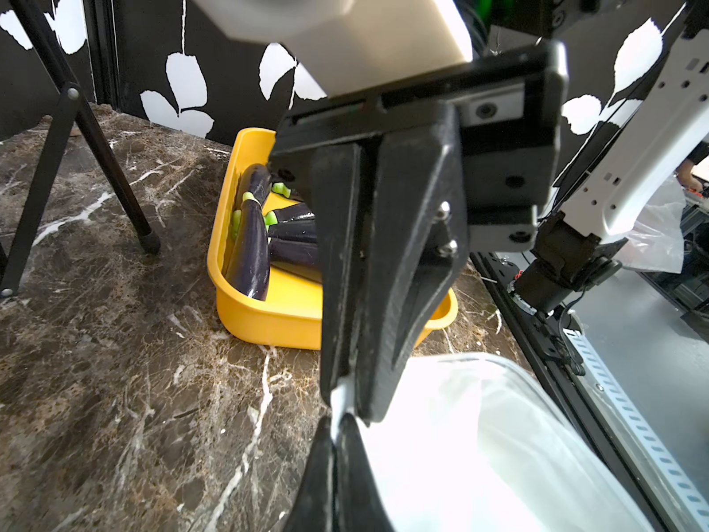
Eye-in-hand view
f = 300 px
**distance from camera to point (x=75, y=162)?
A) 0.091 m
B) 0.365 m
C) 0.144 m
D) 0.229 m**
B

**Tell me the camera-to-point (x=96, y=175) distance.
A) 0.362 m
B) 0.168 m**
A

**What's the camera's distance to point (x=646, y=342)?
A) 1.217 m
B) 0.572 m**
B

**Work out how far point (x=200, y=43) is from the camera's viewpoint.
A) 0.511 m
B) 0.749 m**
A

